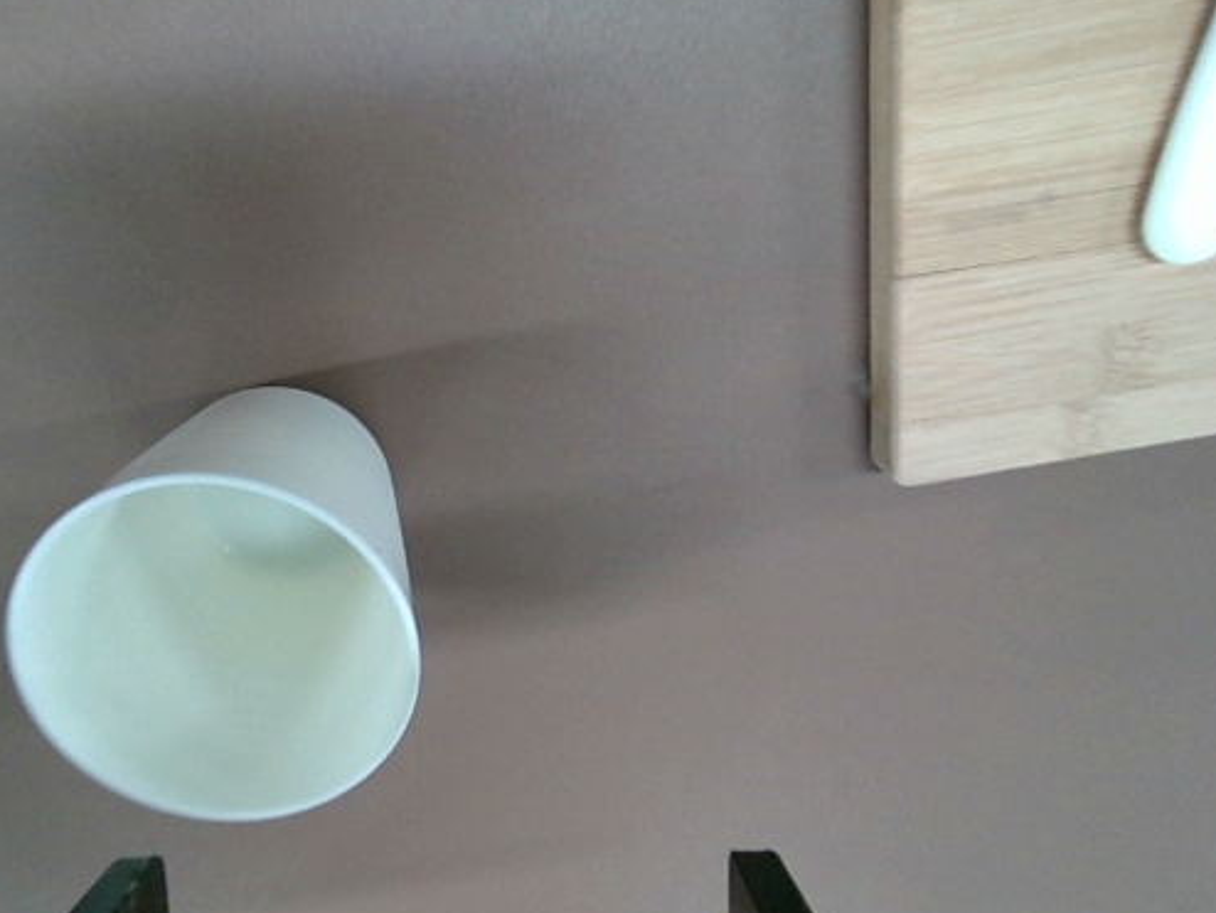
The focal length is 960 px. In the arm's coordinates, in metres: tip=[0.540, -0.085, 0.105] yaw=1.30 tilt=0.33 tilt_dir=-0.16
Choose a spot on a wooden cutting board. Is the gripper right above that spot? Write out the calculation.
Wooden cutting board: pixel (1032, 47)
Going straight down, the gripper lands at: (451, 568)
Error right in the picture ≈ 0.127 m
Error up in the picture ≈ 0.129 m
Picture right, in the arm's axes = (cos(yaw), sin(yaw)) = (cos(1.30), sin(1.30)) = (0.267, 0.964)
Picture up, in the arm's axes = (-sin(yaw), cos(yaw)) = (-0.964, 0.267)
Move = error right × picture right + error up × picture up = 0.127 × (0.267, 0.964) + 0.129 × (-0.964, 0.267) = (-0.090, 0.157) m
Target = tip + move = (0.540, -0.085) + (-0.090, 0.157) = (0.450, 0.072) m
Length of the move = √((-0.090)² + 0.157²) = 0.181 m
Lined up (within 0.02 m)? 0.181 ≥ 0.02, so no
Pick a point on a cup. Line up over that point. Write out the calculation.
Cup: pixel (212, 628)
Going straight down, the gripper lands at: (451, 568)
Error right in the picture ≈ -0.057 m
Error up in the picture ≈ 0.004 m
Picture right, in the arm's axes = (cos(yaw), sin(yaw)) = (cos(1.30), sin(1.30)) = (0.267, 0.964)
Picture up, in the arm's axes = (-sin(yaw), cos(yaw)) = (-0.964, 0.267)
Move = error right × picture right + error up × picture up = -0.057 × (0.267, 0.964) + 0.004 × (-0.964, 0.267) = (-0.019, -0.054) m
Target = tip + move = (0.540, -0.085) + (-0.019, -0.054) = (0.521, -0.139) m
Length of the move = √((-0.019)² + (-0.054)²) = 0.057 m
Already lined up (within 0.02 m)? 0.057 ≥ 0.02, so no
